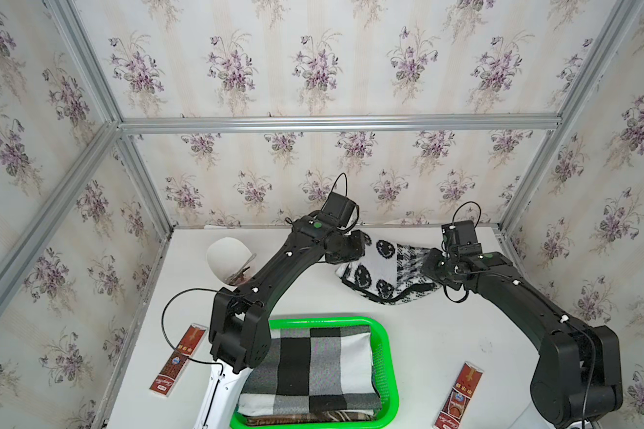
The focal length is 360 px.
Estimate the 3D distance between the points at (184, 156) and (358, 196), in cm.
55.3
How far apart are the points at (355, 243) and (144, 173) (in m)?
0.693
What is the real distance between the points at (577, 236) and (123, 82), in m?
1.231
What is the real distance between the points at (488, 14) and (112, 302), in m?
1.181
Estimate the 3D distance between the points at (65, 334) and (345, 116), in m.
0.870
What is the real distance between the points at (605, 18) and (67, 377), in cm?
145.2
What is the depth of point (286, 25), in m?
0.816
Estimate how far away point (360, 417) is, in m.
0.777
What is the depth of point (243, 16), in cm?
80.1
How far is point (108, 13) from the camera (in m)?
0.786
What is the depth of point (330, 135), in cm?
102.8
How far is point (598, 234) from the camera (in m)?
0.881
